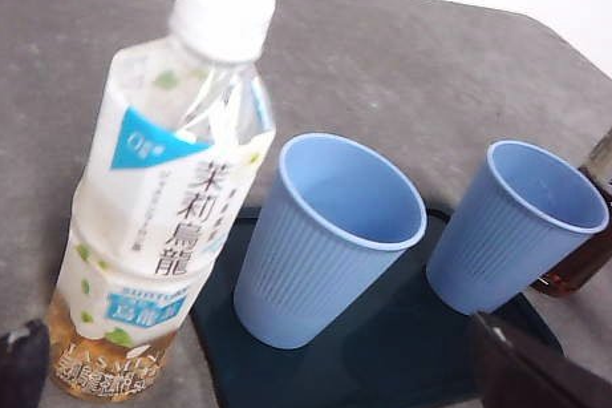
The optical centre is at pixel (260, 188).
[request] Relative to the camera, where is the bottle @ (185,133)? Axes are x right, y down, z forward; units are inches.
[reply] (-1.0, -0.7, 7.6)
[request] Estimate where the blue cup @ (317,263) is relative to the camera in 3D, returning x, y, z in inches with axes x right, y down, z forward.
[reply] (1.1, 1.5, 11.7)
